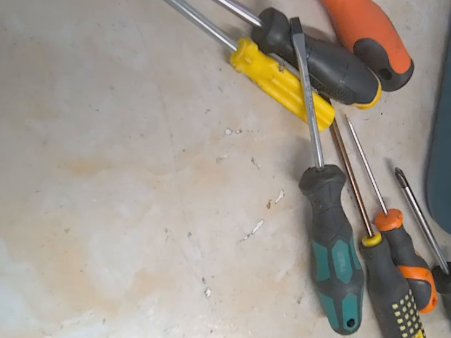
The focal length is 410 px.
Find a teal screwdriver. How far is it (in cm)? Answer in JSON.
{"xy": [337, 274], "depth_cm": 23.6}
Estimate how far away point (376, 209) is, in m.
0.293
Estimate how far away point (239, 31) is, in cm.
21.6
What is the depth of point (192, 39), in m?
0.201
